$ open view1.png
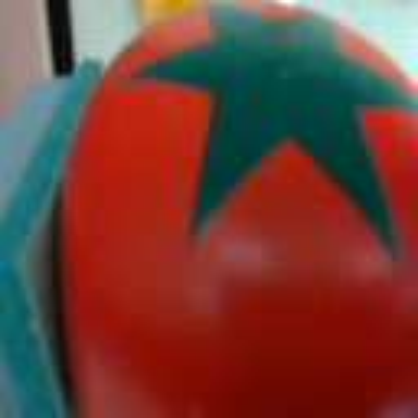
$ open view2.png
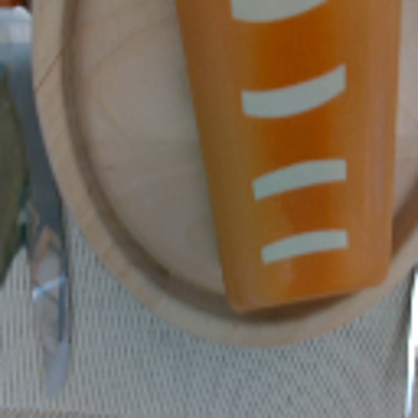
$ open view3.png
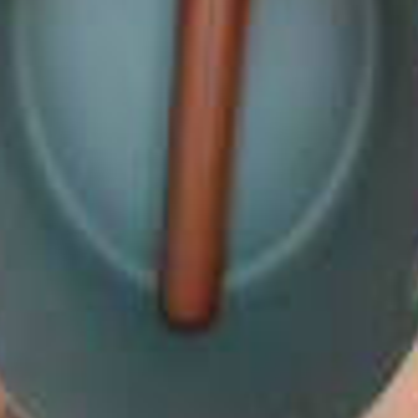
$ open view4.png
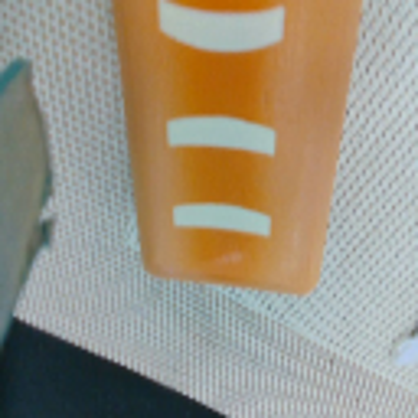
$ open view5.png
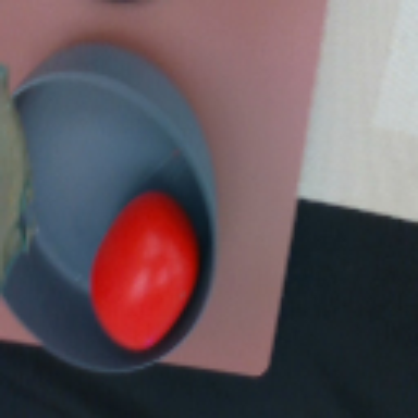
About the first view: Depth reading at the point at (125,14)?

28.0 cm.

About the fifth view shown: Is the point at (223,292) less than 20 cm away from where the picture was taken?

No.

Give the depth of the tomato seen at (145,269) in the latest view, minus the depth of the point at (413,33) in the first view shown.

-5.1 cm.

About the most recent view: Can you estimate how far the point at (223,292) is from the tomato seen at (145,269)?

7.0 cm.

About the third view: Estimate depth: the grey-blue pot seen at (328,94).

25.6 cm.

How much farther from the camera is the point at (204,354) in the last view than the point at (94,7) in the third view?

5.0 cm.

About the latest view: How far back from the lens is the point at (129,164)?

24.9 cm.

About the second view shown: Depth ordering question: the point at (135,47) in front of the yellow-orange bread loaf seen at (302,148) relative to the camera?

No.

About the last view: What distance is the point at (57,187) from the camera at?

25.2 cm.

